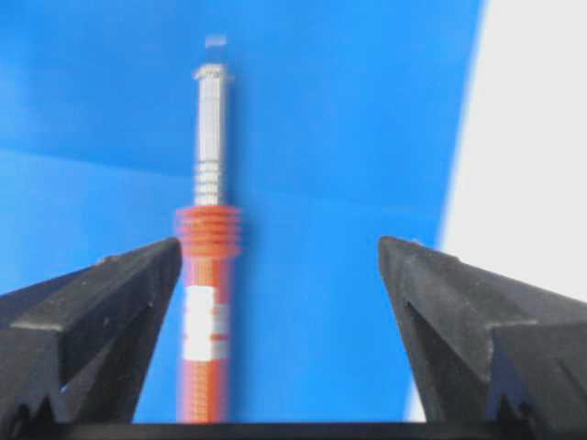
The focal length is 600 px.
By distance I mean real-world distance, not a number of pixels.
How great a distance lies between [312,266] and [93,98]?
141mm

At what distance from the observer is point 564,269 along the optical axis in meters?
0.282

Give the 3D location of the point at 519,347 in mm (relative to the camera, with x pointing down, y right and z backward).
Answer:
(16, 31, -81)

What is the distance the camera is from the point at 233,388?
0.287 metres

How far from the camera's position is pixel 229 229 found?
11.36 inches

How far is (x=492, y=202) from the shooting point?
28.6 centimetres

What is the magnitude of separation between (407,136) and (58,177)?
177 mm

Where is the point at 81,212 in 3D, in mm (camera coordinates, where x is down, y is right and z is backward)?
(-8, -104, -299)

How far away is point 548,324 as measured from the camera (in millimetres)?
86

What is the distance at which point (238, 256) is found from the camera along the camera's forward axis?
29.4 cm

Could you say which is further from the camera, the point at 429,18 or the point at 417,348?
the point at 429,18

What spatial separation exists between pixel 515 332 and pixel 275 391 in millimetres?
216

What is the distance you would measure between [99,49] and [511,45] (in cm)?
20.7

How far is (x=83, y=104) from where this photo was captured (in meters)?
0.304

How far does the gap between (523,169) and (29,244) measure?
0.245 m

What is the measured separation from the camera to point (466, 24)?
0.299 metres

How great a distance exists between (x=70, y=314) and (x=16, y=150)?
0.803ft

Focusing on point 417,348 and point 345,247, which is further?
point 345,247

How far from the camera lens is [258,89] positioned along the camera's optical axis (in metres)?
0.302

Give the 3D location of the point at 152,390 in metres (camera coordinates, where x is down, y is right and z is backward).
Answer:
(0.078, -0.066, -0.288)
